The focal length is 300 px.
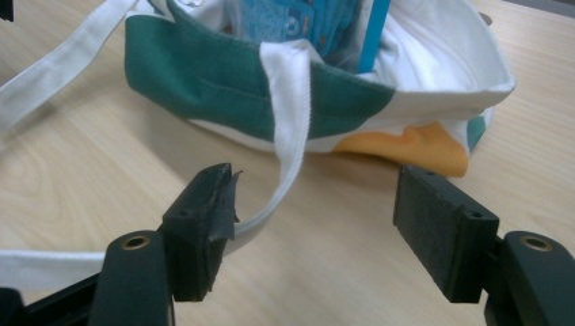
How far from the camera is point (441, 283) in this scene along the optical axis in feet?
0.247

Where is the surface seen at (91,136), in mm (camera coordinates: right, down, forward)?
(-153, -20, 229)

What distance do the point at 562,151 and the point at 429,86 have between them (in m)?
0.117

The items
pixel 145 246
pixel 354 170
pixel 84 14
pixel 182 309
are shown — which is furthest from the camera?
pixel 84 14

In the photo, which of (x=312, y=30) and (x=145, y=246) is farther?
(x=312, y=30)

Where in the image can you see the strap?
(292,128)

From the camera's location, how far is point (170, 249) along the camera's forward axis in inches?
2.58

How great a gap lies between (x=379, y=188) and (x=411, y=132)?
42 millimetres

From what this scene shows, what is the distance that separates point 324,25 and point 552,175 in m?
0.191

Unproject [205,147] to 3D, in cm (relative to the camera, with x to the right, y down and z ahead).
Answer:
(-6.1, -1.1, 22.0)

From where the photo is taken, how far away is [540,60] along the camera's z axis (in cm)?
29.1

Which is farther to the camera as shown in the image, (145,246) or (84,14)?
(84,14)

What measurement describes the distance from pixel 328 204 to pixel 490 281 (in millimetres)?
123

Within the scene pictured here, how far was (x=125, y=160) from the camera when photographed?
213mm

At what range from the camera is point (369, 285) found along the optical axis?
158 millimetres

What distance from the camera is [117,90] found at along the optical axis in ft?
0.869

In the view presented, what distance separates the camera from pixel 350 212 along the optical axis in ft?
0.607

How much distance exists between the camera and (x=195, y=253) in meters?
0.066
